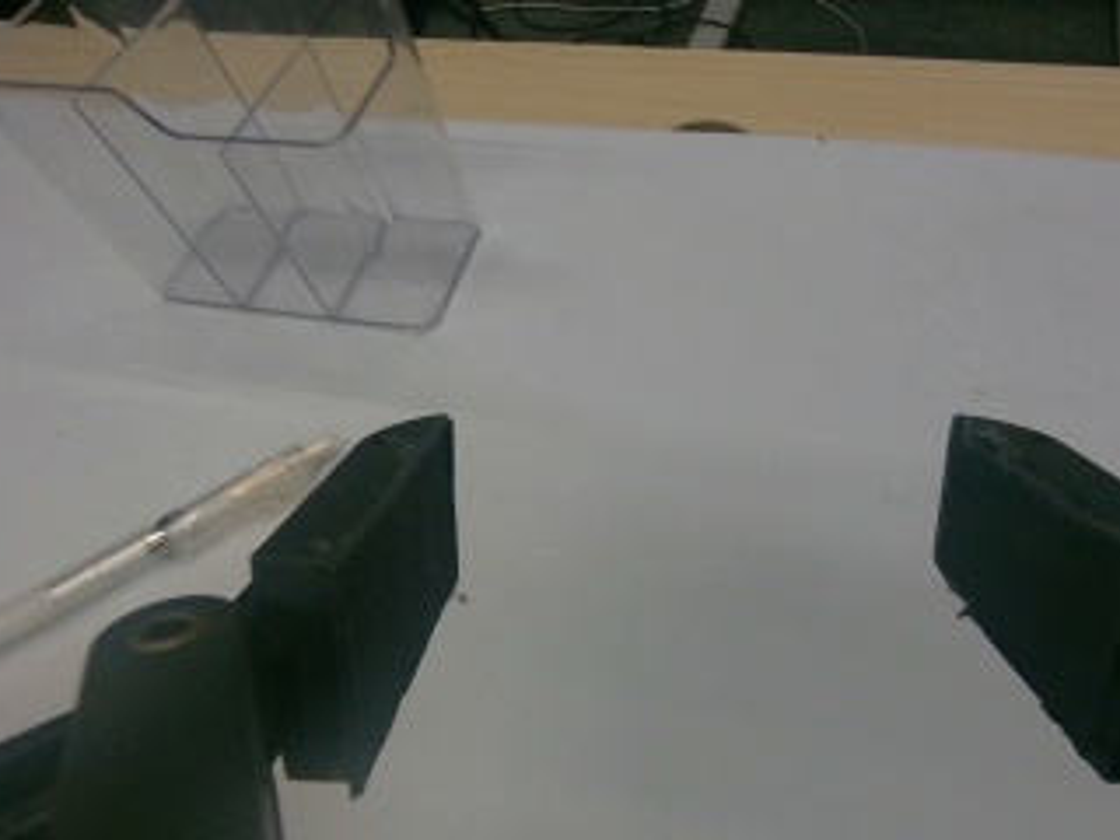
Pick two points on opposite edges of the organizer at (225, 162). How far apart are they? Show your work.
True size: about 13.8 cm
Edge pixels: (36, 164), (453, 164)
Size in the image = 453 - 36 = 417 px
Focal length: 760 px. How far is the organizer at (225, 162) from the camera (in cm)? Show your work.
Distance = focal length * true size / size in the image = 760 * 13.8 / 417 = 25.2 cm
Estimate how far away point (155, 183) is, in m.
0.253
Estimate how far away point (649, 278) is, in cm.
29.2
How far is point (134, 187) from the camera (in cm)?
25.6
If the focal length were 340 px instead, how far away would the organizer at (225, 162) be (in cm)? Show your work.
Distance = focal length * true size / size in the image = 340 * 13.8 / 417 = 11.3 cm
